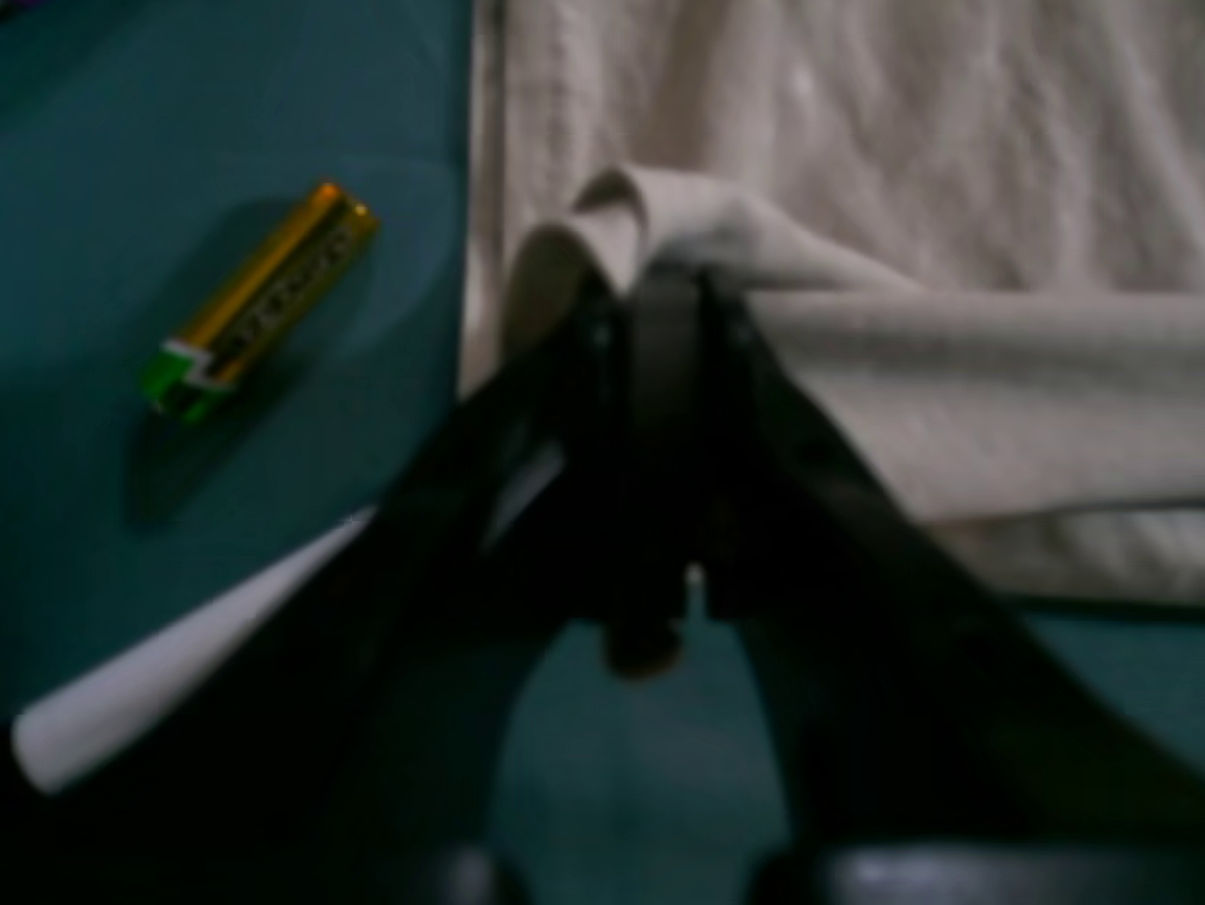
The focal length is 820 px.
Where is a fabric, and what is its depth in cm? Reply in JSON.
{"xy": [1121, 121], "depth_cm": 18.8}
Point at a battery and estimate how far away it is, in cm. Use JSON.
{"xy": [242, 322], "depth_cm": 14.4}
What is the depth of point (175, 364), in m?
0.140
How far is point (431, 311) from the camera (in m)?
0.159
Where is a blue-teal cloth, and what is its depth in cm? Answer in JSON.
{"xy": [27, 179], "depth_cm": 14.9}
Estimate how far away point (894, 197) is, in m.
0.177
